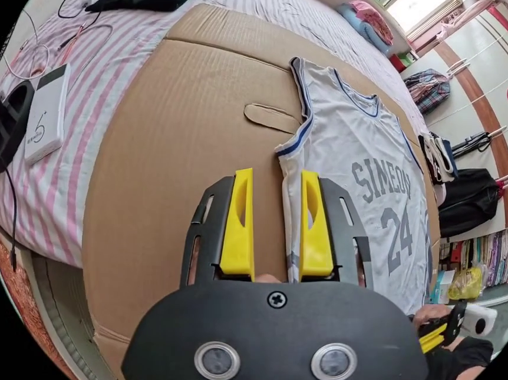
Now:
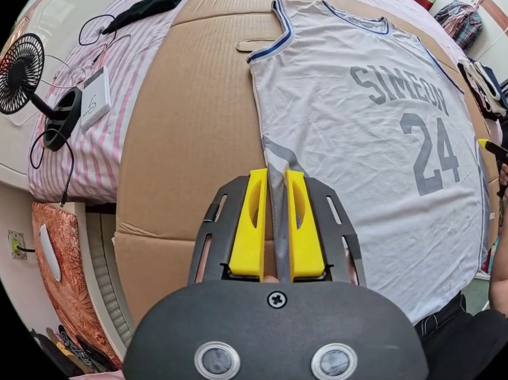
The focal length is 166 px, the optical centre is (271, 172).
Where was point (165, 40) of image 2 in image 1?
[152, 57]
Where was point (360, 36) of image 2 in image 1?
[360, 121]
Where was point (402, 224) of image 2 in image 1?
hidden
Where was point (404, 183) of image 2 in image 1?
[377, 274]
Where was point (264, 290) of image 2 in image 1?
on the gripper
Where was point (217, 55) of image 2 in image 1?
[221, 116]
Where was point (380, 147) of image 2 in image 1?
hidden
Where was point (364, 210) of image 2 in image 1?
hidden
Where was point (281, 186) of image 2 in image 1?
hidden
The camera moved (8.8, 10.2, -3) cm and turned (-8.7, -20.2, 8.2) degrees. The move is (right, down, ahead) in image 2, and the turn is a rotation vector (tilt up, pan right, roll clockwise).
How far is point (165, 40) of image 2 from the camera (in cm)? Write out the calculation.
Match in image 1: (152, 57)
Lens distortion: too large to triangulate
Estimated depth ≈ 25.7 cm
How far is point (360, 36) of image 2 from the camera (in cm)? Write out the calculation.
Match in image 1: (360, 121)
Lens distortion: too large to triangulate
Estimated depth ≈ 27.0 cm
